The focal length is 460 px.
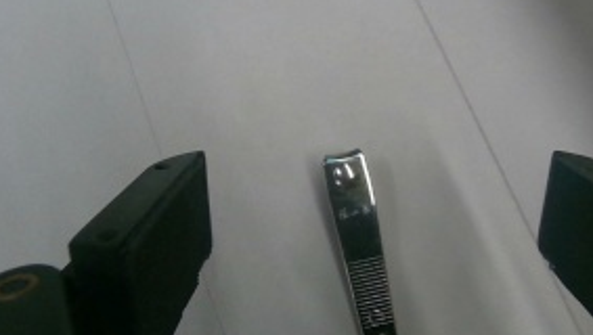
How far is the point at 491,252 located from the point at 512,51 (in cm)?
6.3

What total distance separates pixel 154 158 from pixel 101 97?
0.03 metres

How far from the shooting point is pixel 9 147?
14.3 cm

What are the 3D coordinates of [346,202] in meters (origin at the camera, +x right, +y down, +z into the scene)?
(0.014, 0.009, 0.123)

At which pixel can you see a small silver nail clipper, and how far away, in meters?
[363, 252], 0.122 meters

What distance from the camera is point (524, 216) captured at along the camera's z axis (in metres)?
0.13

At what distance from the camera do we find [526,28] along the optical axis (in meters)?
0.14

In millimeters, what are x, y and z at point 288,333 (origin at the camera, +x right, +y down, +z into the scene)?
(-2, 46, 129)

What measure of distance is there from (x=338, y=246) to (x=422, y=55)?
65 mm

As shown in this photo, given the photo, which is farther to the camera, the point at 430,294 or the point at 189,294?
the point at 430,294

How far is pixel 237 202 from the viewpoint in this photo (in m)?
0.14

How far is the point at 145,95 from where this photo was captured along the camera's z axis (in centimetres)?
14.3

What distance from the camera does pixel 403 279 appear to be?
129mm

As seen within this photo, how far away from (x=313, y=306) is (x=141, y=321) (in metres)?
0.07

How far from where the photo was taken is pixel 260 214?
0.443 ft

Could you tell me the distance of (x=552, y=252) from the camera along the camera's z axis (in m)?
0.09

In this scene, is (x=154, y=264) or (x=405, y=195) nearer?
(x=154, y=264)

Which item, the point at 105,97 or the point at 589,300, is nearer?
the point at 589,300
